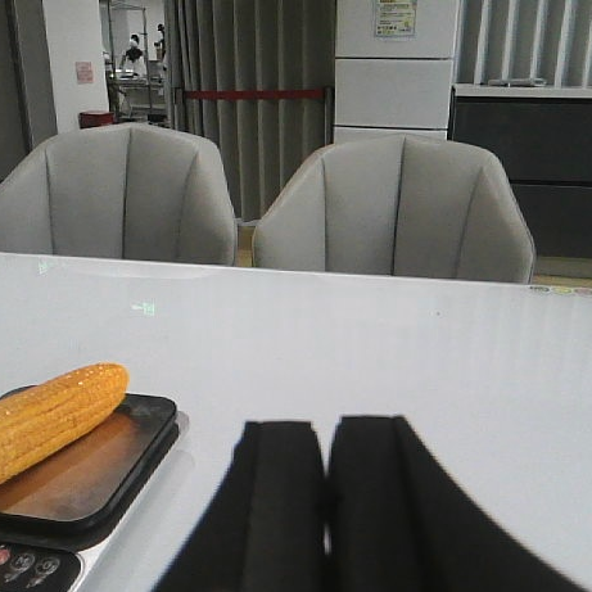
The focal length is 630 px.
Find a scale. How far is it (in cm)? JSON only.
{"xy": [8, 548], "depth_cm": 34.8}
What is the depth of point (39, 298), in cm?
78.9
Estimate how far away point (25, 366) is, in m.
0.611
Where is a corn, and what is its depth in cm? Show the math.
Pixel: (13, 433)
Endpoints: (17, 393), (49, 454)
Size in pixels = sqrt((49 - 17)^2 + (454 - 393)^2) = 69 px
Real size: about 4.3 cm
Distance = focal length * real size / size in pixels = 630 * 4.3 / 69 = 39.3 cm
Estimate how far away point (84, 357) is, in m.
0.631
